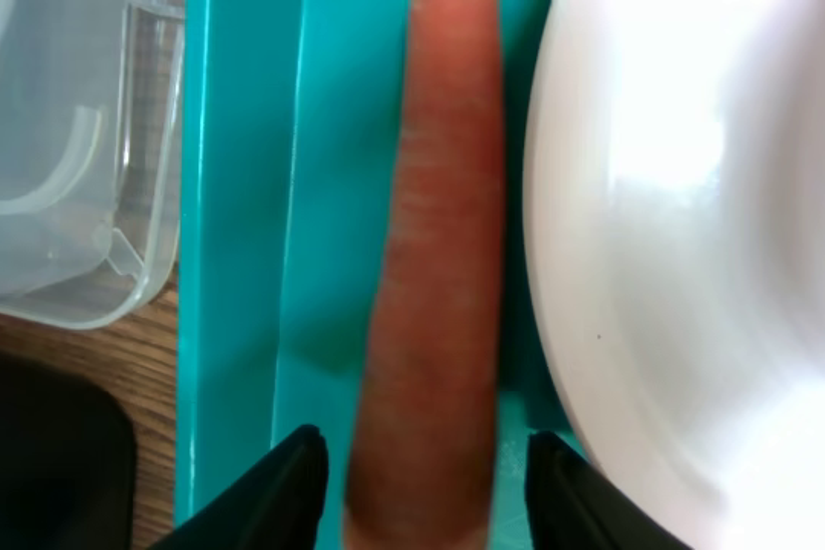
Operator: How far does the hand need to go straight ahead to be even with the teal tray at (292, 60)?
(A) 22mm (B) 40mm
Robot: B
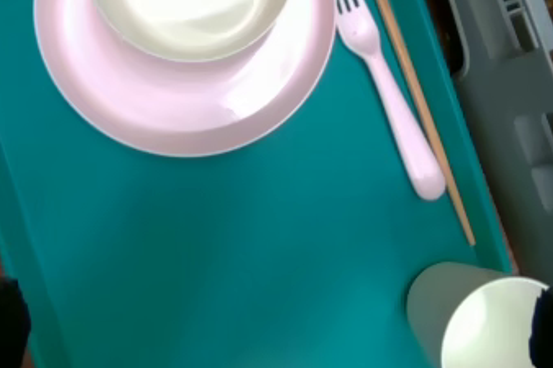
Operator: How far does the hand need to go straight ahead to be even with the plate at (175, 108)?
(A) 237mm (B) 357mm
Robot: A
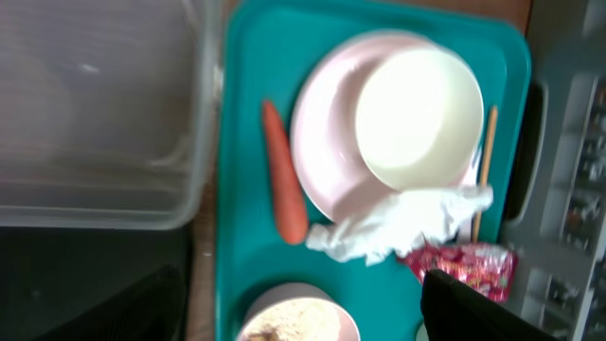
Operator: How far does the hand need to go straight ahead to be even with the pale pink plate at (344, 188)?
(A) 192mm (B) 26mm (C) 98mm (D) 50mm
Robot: A
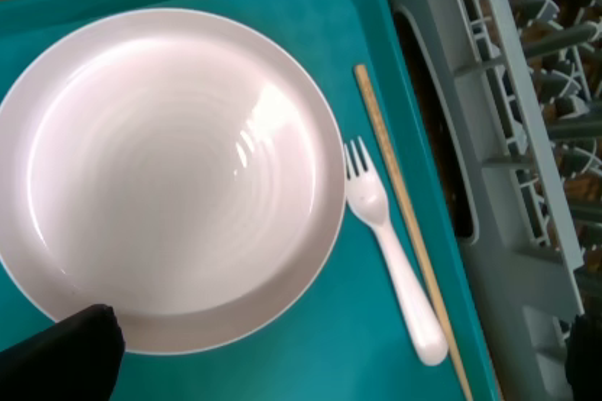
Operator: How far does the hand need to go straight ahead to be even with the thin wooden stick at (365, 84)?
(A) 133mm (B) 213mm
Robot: B
